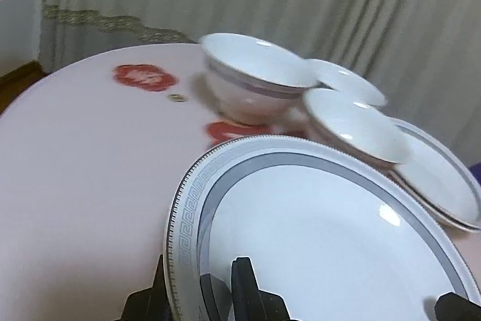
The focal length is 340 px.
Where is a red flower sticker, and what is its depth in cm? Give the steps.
Location: (142, 76)
Edge pixels: (113, 70), (176, 83)
Size in the image = sqrt((176 - 113)^2 + (83 - 70)^2) = 64 px
Actual size: about 8.9 cm
Distance = focal length * actual size / size in the image = 340 * 8.9 / 64 = 47.3 cm
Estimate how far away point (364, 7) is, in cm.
100.1
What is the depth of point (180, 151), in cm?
34.1
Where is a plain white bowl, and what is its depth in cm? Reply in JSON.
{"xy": [255, 78], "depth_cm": 34.0}
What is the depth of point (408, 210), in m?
0.190
